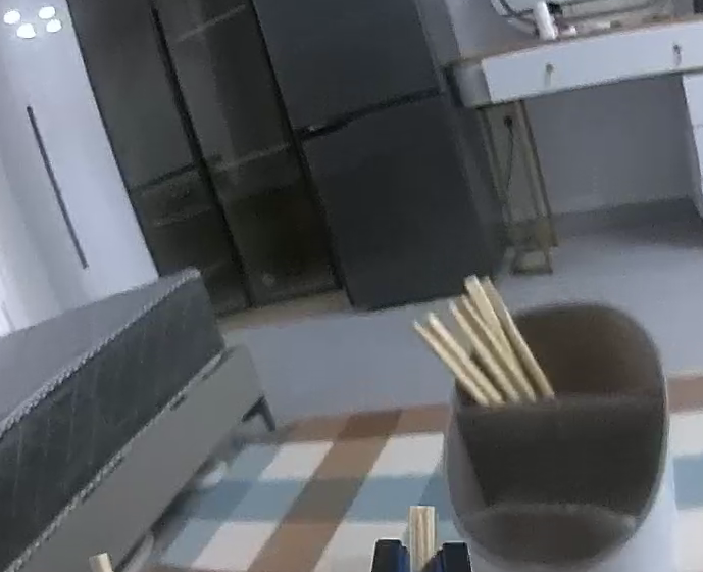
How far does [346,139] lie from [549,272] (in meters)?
0.76

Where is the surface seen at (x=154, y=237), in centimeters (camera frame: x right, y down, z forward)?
(-77.7, -20.9, 240.8)

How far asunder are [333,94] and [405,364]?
845 millimetres

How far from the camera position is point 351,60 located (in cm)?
179.7

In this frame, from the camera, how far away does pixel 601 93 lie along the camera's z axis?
2.07 metres

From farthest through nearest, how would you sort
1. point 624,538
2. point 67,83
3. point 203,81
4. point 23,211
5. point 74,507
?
1. point 23,211
2. point 67,83
3. point 203,81
4. point 74,507
5. point 624,538

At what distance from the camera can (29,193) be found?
8.422 feet

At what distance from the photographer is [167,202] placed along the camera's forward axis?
7.654ft

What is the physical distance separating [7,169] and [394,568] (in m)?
3.00

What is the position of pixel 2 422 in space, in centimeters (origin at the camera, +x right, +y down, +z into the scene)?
(-52.5, 17.7, 81.9)

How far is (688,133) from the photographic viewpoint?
5.628 feet

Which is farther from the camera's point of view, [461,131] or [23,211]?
[23,211]

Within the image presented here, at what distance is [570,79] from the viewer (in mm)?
1658

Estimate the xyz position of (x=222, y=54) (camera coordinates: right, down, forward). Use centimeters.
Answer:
(-44.8, -80.2, 203.7)

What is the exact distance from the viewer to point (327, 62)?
1.82 metres

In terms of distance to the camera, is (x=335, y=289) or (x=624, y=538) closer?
(x=624, y=538)

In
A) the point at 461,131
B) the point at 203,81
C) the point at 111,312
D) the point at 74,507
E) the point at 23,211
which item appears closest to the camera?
the point at 74,507

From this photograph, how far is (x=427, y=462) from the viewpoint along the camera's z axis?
529mm

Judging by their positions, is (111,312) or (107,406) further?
(111,312)

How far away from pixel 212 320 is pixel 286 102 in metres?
0.87

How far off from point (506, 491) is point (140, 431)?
2.983ft

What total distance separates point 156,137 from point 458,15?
1173 mm

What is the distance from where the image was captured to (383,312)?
6.774ft
